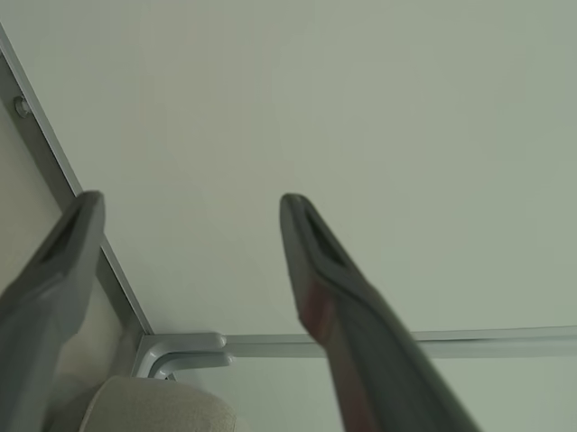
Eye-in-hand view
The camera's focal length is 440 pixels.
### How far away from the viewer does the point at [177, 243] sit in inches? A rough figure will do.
31 inches

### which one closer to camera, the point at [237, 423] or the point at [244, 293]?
The point at [237, 423]

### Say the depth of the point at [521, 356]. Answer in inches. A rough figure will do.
36 inches

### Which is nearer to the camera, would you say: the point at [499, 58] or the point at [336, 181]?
The point at [499, 58]

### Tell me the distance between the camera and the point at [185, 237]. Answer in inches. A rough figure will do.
30 inches

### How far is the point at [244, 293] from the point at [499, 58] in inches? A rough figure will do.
22 inches

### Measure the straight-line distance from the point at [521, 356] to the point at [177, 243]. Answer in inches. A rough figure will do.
25 inches

